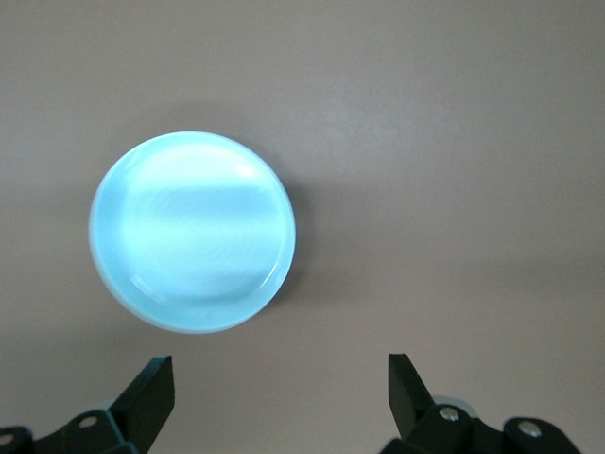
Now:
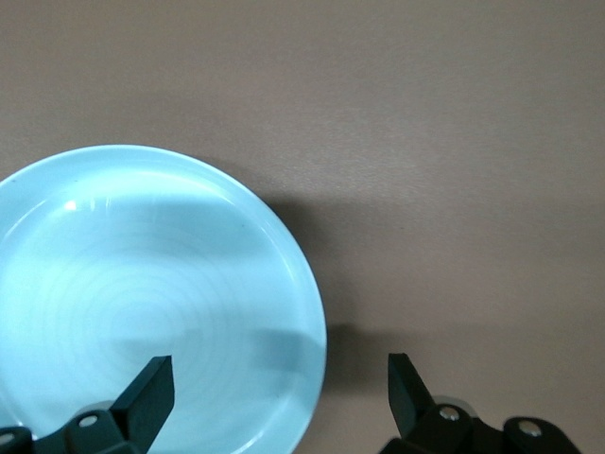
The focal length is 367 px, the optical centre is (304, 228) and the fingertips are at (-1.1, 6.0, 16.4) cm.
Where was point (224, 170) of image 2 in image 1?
[254, 151]
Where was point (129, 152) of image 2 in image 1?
[195, 137]
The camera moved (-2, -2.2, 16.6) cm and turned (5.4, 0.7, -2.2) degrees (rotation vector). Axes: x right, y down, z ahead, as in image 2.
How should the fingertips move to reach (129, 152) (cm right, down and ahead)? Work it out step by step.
Same point in image 1: (195, 137)
Lens distortion: small
With the camera's turn undone = (195, 137) rotated by (-5.4, -0.7, 2.2) degrees = (195, 169)
Parallax in x = 195 − 129 = 66 px
Pixels from centre = 195 − 304 = -109 px
Depth = (focal length × move right − pixels from centre × move ahead) / parallax = (367 × (-2) − (-109) × 16.6) / 66 = (-734 − (-1809.4)) / 66 = 1075.4 / 66 = 16.3 cm
Right of the camera = (x − centre x) × depth / focal length = (129 − 304) × 16.3 / 367 = -7.8 cm
Down from the camera = (y − centre y) × depth / focal length = (152 − 228) × 16.3 / 367 = -3.4 cm
Offset = (right, down, depth) − fingertips = (-7.8, -3.4, 16.3) − (-1.1, 6.0, 16.4) = (-6.7, -9.4, -0.1) cm
Between the fingers? no
